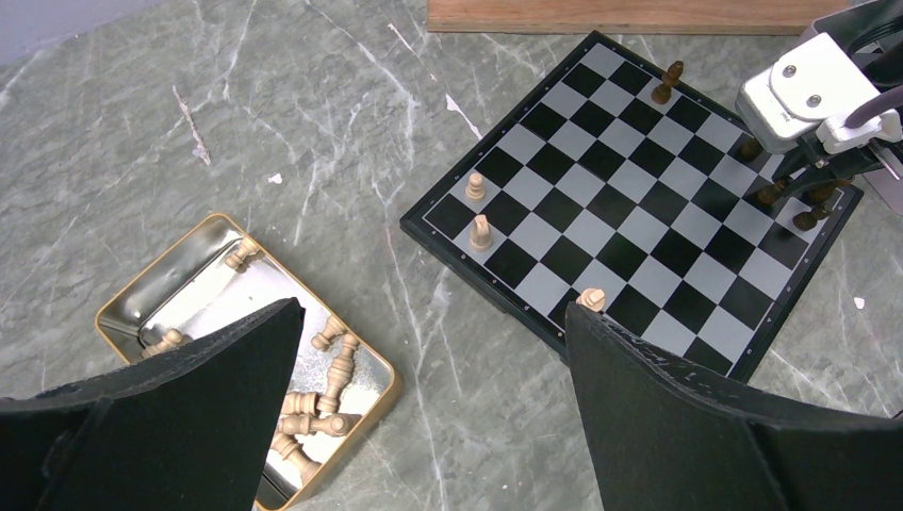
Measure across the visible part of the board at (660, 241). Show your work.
Physical span ≈ 27.9 cm
Edges: (488, 135), (785, 319)
Apparent span = sqrt((785 - 488)^2 + (319 - 135)^2) = 349 px
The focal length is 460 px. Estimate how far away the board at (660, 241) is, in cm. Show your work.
Depth = focal length * physical span / apparent span = 460 * 27.9 / 349 = 36.8 cm
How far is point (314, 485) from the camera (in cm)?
30.5
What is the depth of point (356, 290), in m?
0.374
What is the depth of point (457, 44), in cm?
46.8
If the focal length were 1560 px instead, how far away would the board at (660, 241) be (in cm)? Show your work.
Depth = focal length * physical span / apparent span = 1560 * 27.9 / 349 = 124.7 cm
